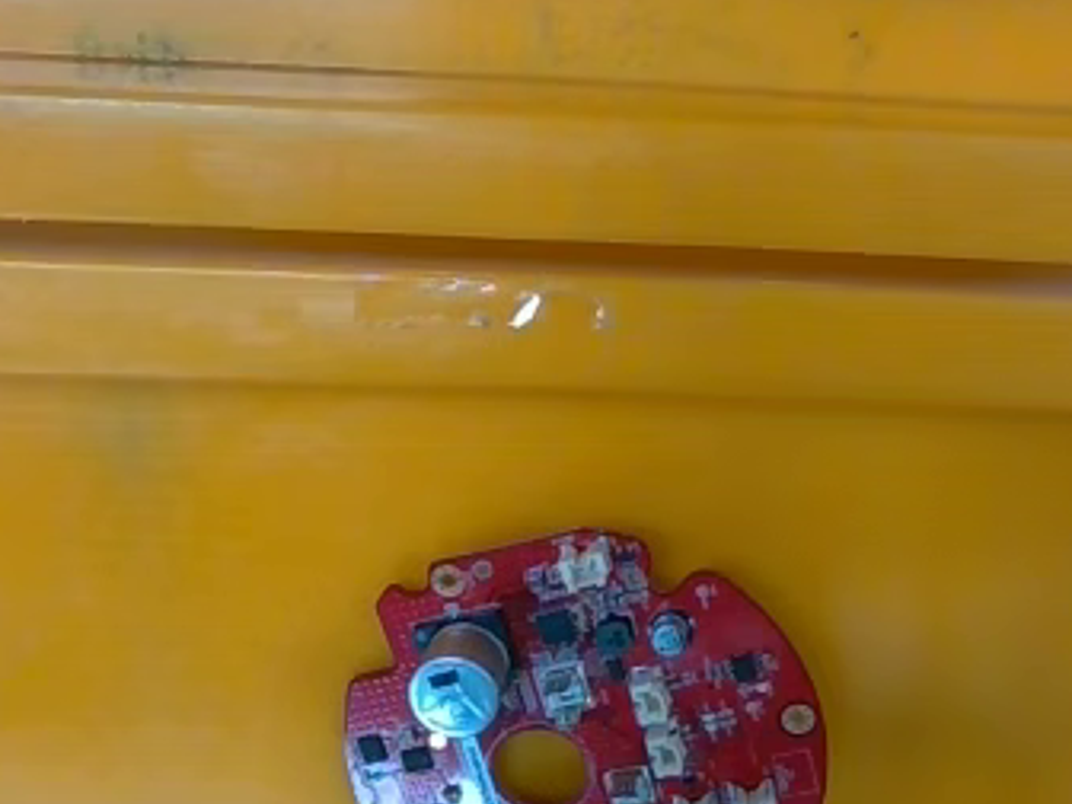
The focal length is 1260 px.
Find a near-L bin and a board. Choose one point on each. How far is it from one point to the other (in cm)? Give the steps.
Near-L bin: at (132, 610), depth ≈ 23.2 cm
Board: at (579, 757), depth ≈ 24.4 cm
Offset in the image plane ≈ 8.8 cm
Depth offset = 24.4 - 23.2 = 1.2 cm
Total distance = √(offset in the image plane² + depth offset²) = √(8.8² + 1.2²) = 8.9 cm
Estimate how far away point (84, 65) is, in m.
0.201
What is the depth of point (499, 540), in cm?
23.2
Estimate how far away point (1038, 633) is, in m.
0.246
